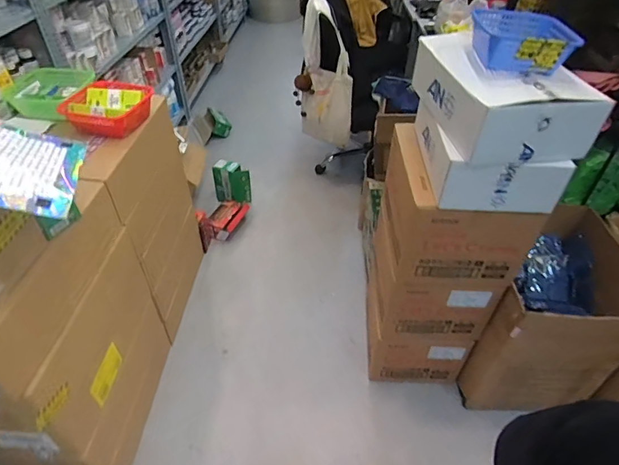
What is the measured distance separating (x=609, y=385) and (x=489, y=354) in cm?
38.1

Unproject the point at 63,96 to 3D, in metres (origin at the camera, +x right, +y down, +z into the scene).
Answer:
(-0.799, -0.443, 1.355)

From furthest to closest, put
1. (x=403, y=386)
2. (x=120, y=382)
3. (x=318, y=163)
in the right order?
(x=318, y=163) → (x=403, y=386) → (x=120, y=382)

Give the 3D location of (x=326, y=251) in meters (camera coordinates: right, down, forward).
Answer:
(0.084, 0.092, 2.028)

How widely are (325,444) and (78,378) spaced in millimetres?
794

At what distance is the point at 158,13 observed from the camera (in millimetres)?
2524

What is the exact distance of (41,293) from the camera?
2.938 ft

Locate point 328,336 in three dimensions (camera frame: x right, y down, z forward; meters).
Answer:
(0.082, 0.440, 1.729)

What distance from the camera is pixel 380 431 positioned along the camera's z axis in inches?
54.91

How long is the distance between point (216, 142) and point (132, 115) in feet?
5.191

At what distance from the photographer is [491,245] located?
1038 millimetres

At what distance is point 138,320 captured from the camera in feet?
4.376

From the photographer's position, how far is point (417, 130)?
3.873 ft

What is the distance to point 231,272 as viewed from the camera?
196.8 cm

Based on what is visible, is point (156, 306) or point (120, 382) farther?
point (156, 306)

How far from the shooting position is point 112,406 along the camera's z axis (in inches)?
45.71

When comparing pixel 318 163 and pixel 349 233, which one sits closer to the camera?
pixel 349 233

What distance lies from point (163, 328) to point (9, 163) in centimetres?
90.0

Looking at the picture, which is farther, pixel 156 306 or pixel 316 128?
pixel 316 128

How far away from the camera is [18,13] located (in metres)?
1.444

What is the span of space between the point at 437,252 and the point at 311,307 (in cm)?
91.1

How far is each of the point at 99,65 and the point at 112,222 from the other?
3.597ft

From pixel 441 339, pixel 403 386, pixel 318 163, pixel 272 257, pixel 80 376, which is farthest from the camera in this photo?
pixel 318 163
